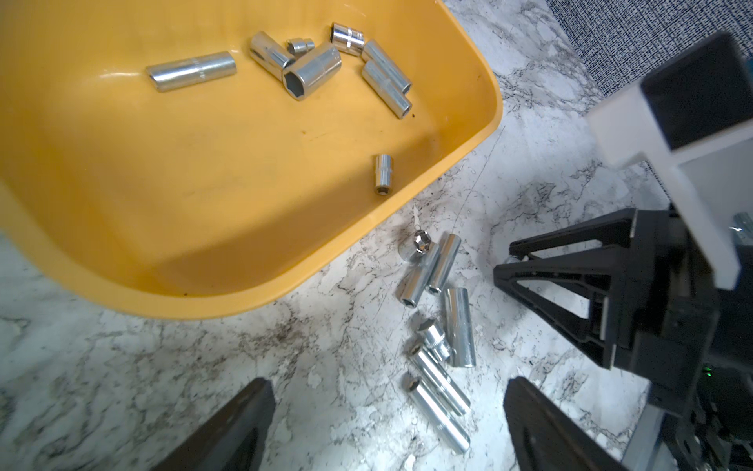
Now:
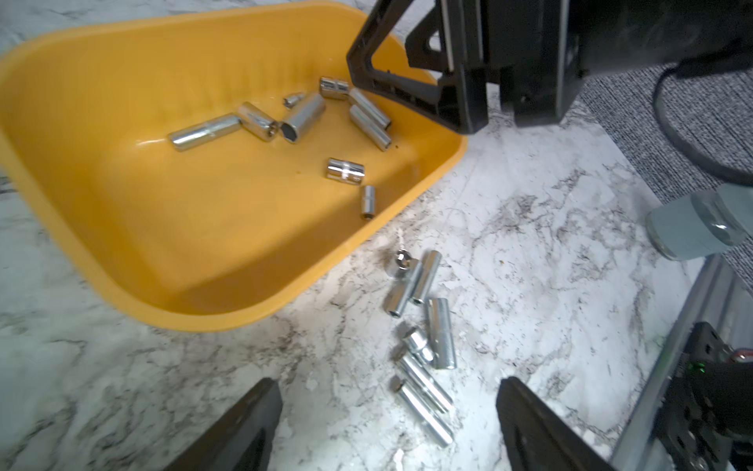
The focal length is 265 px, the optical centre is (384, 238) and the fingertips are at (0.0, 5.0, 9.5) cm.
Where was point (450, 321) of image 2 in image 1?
[468, 313]
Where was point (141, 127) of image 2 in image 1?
[111, 54]
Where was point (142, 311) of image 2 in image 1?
[101, 288]
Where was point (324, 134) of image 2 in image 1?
[333, 92]
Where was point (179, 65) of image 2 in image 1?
out of view
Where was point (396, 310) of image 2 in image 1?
[411, 298]
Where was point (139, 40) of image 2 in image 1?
out of view
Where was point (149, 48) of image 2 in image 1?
out of view
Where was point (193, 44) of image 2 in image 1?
out of view
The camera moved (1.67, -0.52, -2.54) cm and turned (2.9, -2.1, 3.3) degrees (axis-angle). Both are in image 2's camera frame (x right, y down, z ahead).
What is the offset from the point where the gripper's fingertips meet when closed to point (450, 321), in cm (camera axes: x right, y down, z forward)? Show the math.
Match in image 1: (468, 313)
Lens distortion: small
Corrected for the turn = (468, 313) rotated by (-2.9, 2.1, -3.3) degrees = (485, 323)
Shift in x = 485 − 450 = 35 px
Pixels from centre = 485 − 384 = 101 px
Depth = (focal length × move right − pixels from centre × move ahead) / shift = (265 × 1.67 − 101 × (-2.54)) / 35 = (442.55 − (-256.54)) / 35 = 699.09 / 35 = 20.0 cm
Right of the camera ≈ 5.0 cm
Down from the camera ≈ 5.8 cm
Offset = (right, down, depth) − fingertips = (5.0, 5.8, 20.0) − (0.0, 5.0, 9.5) = (5.0, 0.8, 10.5) cm
Between the fingers? no
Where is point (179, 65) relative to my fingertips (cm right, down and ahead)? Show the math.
Match in image 1: out of view, so can't triangulate
Depth ≈ 15.8 cm
Right of the camera ≈ -12.3 cm
Down from the camera ≈ -9.7 cm
Offset = (right, down, depth) − fingertips = (-12.3, -9.7, 15.8) − (0.0, 5.0, 9.5) = (-12.3, -14.7, 6.3) cm
Between the fingers? no
